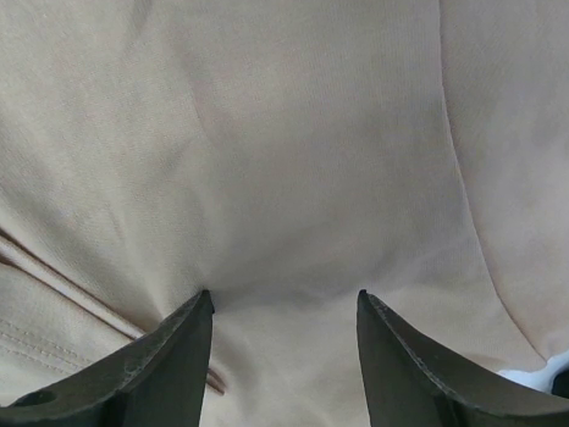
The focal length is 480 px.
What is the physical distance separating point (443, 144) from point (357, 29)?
0.04 metres

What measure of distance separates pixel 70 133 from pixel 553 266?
161 mm

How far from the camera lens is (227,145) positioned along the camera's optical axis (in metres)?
0.12

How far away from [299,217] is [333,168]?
17mm

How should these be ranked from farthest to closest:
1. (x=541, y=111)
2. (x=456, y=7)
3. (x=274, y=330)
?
(x=274, y=330)
(x=541, y=111)
(x=456, y=7)

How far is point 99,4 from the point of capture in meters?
0.10

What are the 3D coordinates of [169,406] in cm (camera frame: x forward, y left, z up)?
(9.4, 2.3, -3.9)

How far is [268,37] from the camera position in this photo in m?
0.11

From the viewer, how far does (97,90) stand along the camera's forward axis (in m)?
0.11

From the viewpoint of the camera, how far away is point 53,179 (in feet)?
0.38

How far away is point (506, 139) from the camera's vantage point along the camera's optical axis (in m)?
0.13

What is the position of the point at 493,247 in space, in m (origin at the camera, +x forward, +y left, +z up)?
(0.157, -0.070, -0.011)

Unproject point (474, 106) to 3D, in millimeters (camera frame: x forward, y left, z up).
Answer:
(125, -50, 28)

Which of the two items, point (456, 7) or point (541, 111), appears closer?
point (456, 7)

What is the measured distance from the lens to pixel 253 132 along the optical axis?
11.9 centimetres

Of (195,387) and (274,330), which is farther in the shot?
(274,330)

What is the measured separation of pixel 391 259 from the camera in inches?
5.98

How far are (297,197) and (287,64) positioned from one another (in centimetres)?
3.7

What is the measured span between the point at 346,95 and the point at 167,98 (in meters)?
0.04

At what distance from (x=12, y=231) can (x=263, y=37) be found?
0.262 ft

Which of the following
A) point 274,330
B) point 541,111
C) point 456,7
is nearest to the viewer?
point 456,7

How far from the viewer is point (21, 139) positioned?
110 mm

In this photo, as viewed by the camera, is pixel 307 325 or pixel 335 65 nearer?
pixel 335 65
